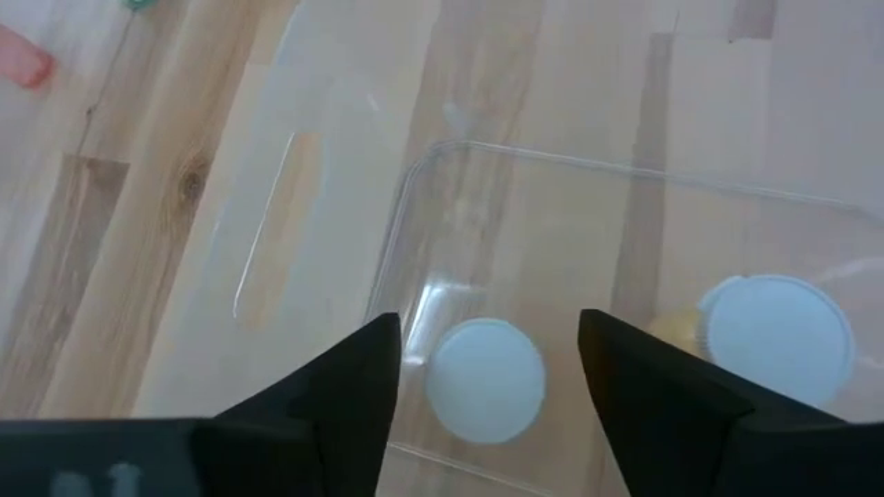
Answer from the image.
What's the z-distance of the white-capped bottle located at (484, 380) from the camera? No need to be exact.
10 cm.
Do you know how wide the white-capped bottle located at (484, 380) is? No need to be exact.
3 cm.
